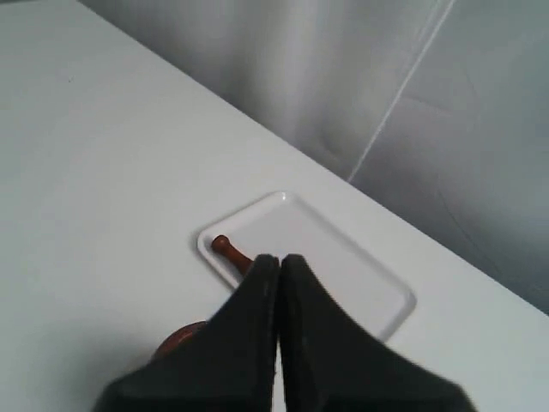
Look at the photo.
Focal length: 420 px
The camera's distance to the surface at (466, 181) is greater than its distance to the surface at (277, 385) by 25.7cm.
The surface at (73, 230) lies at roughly 53.0cm from the camera.
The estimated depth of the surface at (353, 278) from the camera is 57.1cm.
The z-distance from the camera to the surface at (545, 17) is 55.0cm.
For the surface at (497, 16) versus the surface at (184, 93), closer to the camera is the surface at (497, 16).
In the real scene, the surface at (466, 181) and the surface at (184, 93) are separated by 53.6cm, point to point.
